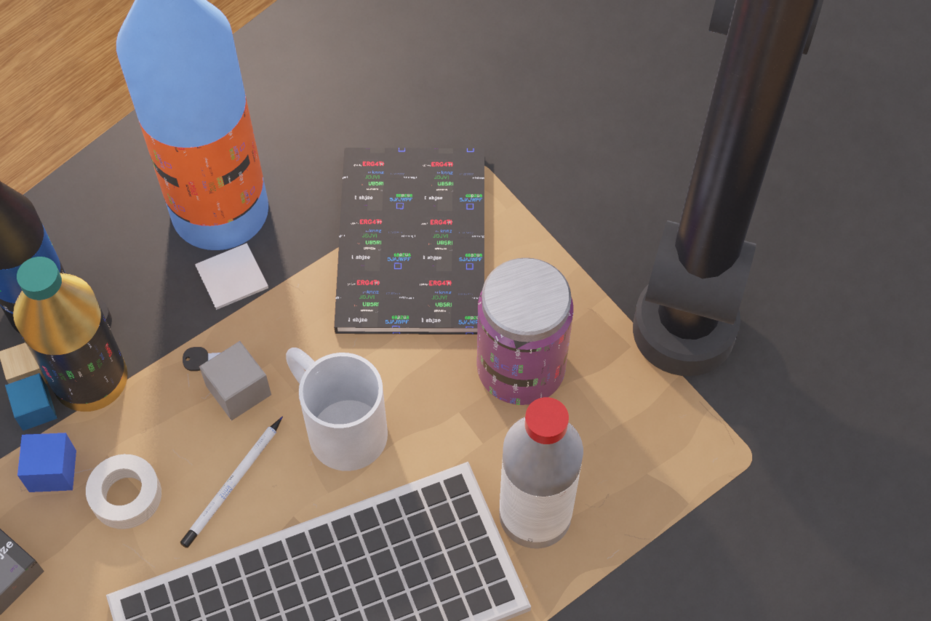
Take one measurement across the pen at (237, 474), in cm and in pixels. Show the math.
Actual span: about 13.2 cm
Endpoints: (183, 545), (282, 416)
Span in pixels = sqrt((282 - 183)^2 + (545 - 416)^2) = 163 px
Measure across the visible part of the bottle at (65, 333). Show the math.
Actual span: about 6.1 cm
Endpoints: (30, 351), (103, 314)
Span in pixels = sqrt((103 - 30)^2 + (351 - 314)^2) = 82 px
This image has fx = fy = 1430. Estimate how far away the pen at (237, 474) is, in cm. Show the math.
Depth = focal length * actual span / span in pixels = 1430 * 13.2 / 163 = 115.8 cm
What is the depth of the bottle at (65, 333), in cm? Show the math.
Depth = focal length * actual span / span in pixels = 1430 * 6.1 / 82 = 106.4 cm
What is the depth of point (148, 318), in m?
1.237
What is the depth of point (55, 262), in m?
1.175
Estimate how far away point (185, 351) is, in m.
1.217
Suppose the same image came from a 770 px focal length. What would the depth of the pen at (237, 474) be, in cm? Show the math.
Depth = focal length * actual span / span in pixels = 770 * 13.2 / 163 = 62.4 cm
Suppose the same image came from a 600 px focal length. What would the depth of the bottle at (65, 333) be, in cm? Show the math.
Depth = focal length * actual span / span in pixels = 600 * 6.1 / 82 = 44.6 cm
